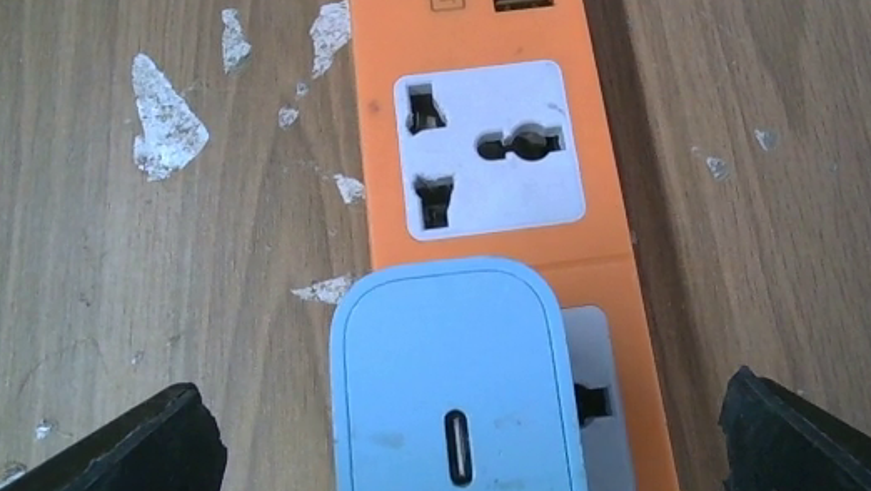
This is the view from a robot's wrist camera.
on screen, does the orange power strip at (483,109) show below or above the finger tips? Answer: above
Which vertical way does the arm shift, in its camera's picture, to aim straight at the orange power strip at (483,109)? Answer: up
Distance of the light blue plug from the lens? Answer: approximately 7.4 cm
